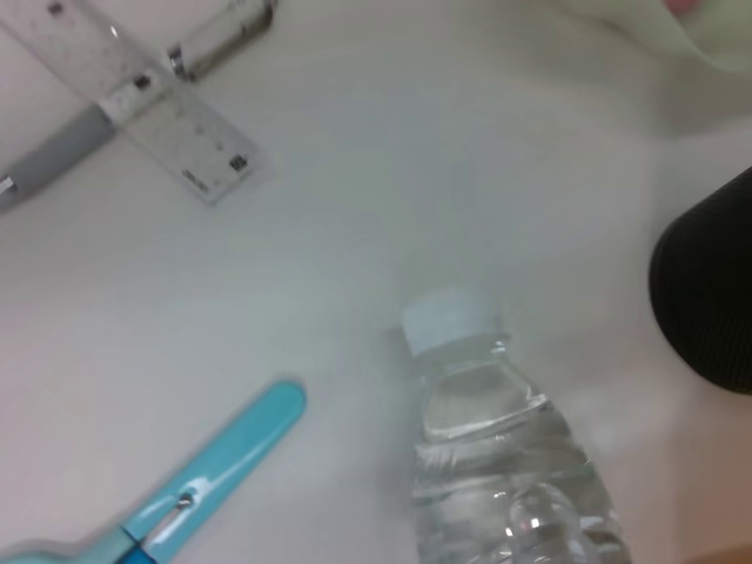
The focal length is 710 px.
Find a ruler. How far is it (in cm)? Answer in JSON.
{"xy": [92, 55], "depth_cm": 26.6}
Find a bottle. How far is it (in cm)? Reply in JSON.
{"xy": [508, 490], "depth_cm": 19.6}
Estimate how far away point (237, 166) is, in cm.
25.0
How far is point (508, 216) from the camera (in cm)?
27.8
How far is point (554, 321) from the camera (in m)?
0.27
